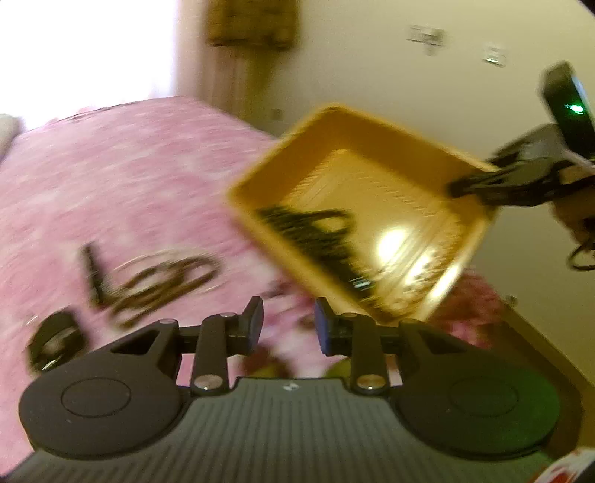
point x=450, y=414 vs point x=197, y=78 farther: point x=197, y=78
closest between point x=100, y=43 and point x=126, y=403: point x=126, y=403
farther target (point x=429, y=173, point x=297, y=77): point x=297, y=77
